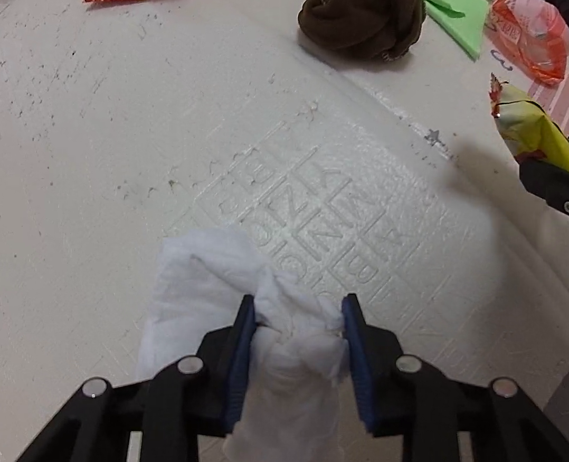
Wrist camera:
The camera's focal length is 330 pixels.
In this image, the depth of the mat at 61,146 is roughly 18.5 centimeters.
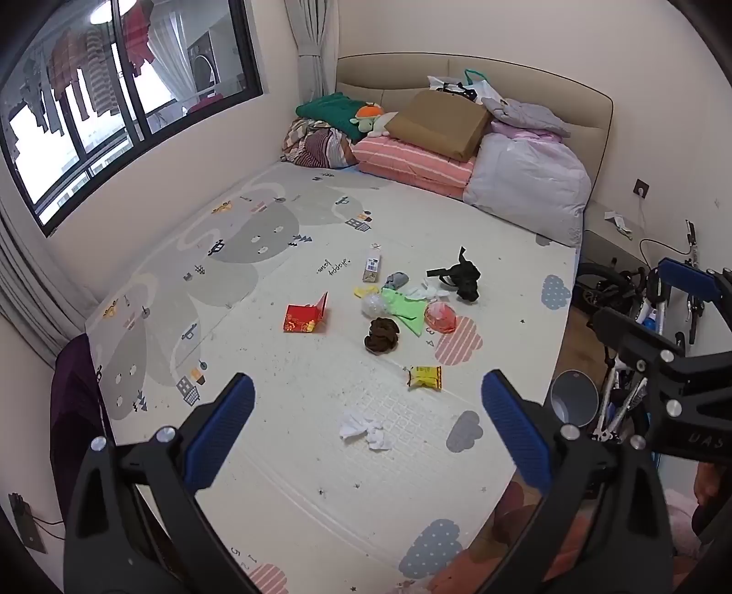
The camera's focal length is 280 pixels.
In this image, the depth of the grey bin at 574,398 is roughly 83.5 centimeters.
